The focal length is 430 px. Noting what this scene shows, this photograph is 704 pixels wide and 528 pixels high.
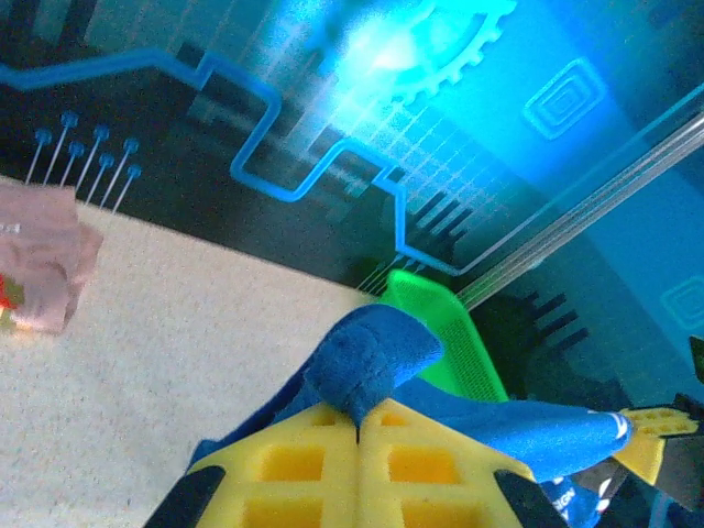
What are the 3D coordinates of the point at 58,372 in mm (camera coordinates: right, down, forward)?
(-320, 119, 462)

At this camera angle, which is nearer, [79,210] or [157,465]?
[157,465]

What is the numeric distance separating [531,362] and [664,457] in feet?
2.105

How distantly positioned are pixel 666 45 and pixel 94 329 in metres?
0.908

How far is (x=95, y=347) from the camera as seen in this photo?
0.504m

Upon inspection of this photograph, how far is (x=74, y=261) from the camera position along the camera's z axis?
0.508 metres

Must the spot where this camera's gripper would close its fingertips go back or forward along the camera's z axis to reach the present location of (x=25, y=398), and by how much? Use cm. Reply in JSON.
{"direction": "forward", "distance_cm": 33.5}

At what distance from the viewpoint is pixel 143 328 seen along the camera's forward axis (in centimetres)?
56.0

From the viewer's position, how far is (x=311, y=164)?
2.206 ft

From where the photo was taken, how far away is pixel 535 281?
3.143ft

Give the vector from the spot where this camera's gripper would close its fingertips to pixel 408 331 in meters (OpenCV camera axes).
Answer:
(0.012, -0.018, 0.009)

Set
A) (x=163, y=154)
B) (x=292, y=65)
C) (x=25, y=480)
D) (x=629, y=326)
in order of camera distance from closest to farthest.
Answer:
1. (x=25, y=480)
2. (x=292, y=65)
3. (x=163, y=154)
4. (x=629, y=326)

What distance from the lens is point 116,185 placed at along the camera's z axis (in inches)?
24.18

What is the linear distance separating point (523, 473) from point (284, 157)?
24.83 inches

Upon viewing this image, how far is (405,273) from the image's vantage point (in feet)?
3.056

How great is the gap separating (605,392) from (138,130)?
89.6cm

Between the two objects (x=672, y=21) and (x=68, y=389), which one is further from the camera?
(x=672, y=21)

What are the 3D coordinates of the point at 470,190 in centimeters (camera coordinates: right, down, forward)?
(22.1, -13.6, 80.0)

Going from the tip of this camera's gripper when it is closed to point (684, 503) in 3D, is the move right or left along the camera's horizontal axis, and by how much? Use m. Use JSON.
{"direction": "right", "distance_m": 0.233}

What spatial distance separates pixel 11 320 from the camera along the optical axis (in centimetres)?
44.3

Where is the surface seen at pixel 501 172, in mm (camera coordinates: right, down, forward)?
(272, -167, 780)

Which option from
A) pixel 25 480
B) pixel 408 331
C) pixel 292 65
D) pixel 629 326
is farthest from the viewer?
pixel 629 326

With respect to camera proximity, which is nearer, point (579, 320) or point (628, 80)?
point (628, 80)

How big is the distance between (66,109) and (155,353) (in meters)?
0.322

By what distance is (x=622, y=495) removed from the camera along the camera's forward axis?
732 mm

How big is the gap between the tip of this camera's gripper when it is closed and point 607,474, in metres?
0.317

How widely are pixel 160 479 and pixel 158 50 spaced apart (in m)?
0.486
